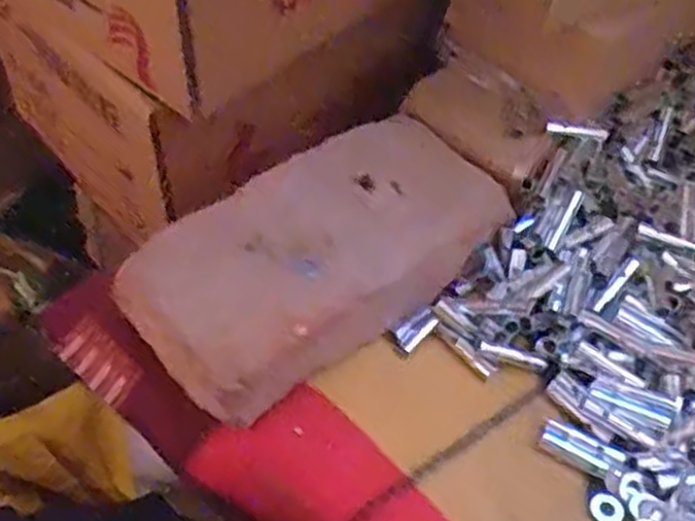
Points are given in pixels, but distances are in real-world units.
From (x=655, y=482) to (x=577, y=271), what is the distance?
0.128 meters

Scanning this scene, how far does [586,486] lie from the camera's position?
0.437 m

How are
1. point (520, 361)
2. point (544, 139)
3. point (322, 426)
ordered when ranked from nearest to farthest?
point (322, 426), point (520, 361), point (544, 139)

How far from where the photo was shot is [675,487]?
1.422 feet

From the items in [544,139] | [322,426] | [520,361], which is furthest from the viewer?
[544,139]

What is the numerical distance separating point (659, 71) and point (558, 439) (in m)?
0.310

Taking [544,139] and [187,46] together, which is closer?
[187,46]

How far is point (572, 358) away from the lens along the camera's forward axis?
1.550 ft

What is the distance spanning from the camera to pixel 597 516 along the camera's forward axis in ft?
1.409

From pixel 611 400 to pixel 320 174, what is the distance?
0.211 m

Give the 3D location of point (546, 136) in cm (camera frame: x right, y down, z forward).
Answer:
(12.8, -8.0, 53.1)

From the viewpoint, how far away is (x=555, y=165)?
1.715 ft

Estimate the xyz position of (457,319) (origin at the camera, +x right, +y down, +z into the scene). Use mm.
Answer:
(65, 35, 483)

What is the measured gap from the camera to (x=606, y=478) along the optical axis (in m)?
0.438

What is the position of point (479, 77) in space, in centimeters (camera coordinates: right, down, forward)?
(8.8, -12.3, 54.9)

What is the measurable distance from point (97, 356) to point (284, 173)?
15.8cm

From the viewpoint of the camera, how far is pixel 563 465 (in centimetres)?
44.2

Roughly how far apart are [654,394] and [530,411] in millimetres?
69

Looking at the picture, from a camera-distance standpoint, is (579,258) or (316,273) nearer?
(316,273)

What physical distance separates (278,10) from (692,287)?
29.4 centimetres

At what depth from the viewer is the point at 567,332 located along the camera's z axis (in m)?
0.484

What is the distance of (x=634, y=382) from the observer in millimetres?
469

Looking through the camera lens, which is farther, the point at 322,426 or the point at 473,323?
the point at 473,323
